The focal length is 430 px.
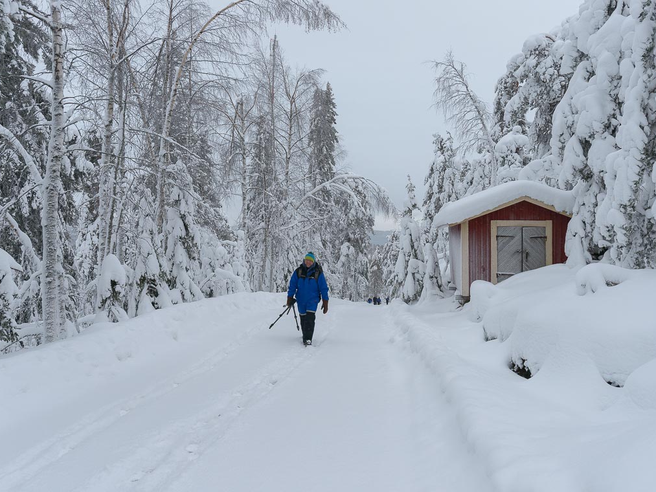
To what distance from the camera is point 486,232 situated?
1463 centimetres

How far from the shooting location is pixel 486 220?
47.8ft

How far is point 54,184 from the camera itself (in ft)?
22.0

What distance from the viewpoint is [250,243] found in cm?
2139

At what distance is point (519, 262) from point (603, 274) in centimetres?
834

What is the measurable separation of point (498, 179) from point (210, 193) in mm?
13765

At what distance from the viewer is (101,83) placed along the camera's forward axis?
29.1ft

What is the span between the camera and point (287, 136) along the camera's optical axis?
19892 mm

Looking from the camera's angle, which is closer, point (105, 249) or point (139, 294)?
point (105, 249)

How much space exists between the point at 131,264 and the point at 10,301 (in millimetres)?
6046

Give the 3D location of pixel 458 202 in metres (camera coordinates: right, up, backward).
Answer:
(4.73, 1.58, -15.72)

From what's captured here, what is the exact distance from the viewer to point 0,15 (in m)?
5.20

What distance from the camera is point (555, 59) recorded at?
42.7 feet

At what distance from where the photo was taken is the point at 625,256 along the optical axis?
8.34 meters

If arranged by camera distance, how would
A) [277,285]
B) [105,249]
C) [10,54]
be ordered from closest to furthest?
1. [10,54]
2. [105,249]
3. [277,285]

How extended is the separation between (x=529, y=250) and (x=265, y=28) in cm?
1063

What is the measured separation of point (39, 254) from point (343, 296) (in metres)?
32.2

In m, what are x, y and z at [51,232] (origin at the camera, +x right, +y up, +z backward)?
(-4.23, 0.21, -6.66)

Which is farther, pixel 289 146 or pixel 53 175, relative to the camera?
pixel 289 146

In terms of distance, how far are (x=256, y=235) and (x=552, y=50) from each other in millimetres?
14151

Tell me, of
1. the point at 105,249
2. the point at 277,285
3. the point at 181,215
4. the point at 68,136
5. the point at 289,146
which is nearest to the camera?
the point at 105,249

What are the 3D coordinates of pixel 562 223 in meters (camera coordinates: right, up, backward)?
(7.76, 0.76, -14.38)

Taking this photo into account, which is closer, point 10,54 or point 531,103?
point 10,54
